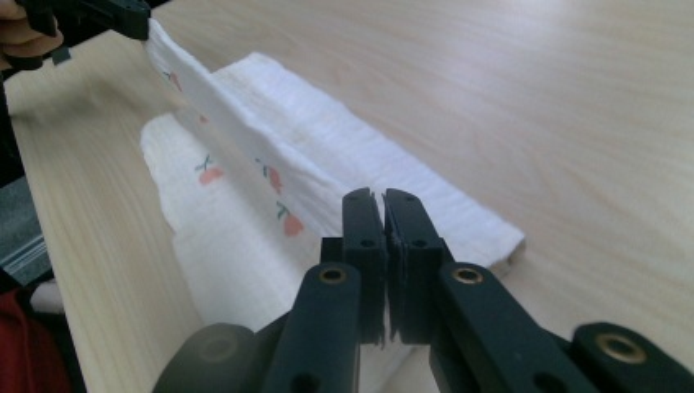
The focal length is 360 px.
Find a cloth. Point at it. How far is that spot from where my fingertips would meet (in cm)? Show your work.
Where the fingertips would meet: pixel (374, 217), depth ≈ 11.2 cm
Cloth: pixel (233, 189), depth ≈ 23.7 cm
Ahead = object depth - fingertip depth = 23.7 - 11.2 = 12.5 cm
Right of the fingertips ≈ -8.4 cm
Down from the fingertips ≈ -1.1 cm
Straight-line distance = √(ahead² + right² + down²) = √(12.5² + (-8.4)² + (-1.1)²) = 15.1 cm
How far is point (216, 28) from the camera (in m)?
0.41
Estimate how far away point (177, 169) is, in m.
0.26
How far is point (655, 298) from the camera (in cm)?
15.1
